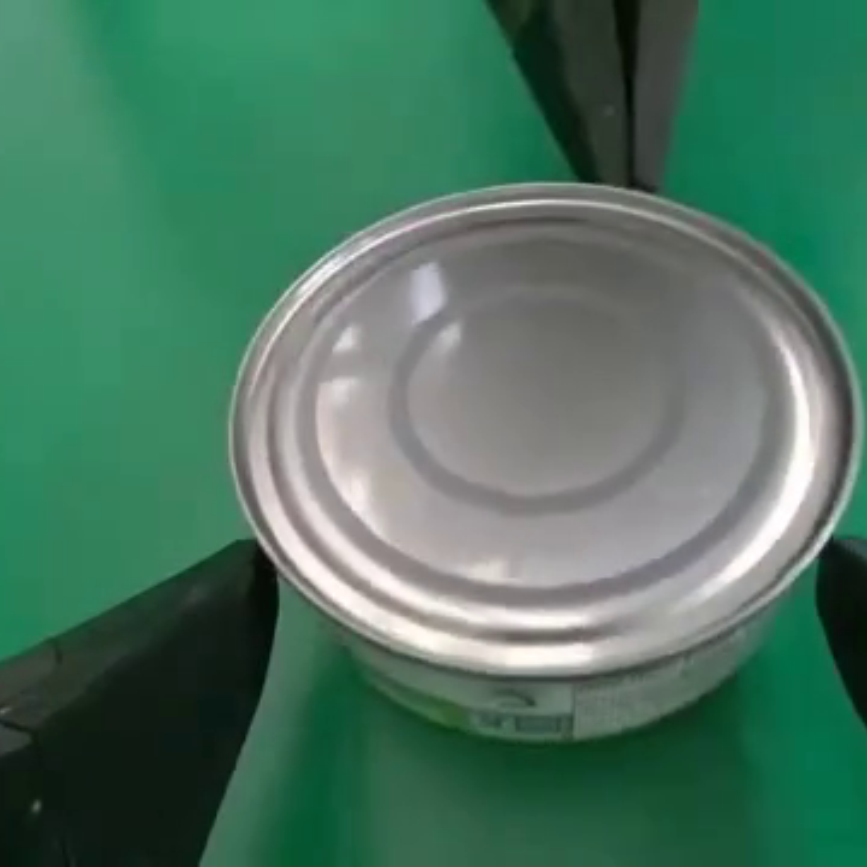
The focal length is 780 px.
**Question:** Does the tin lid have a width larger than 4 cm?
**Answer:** Yes.

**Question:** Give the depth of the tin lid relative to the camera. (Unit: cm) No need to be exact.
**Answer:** 10 cm.

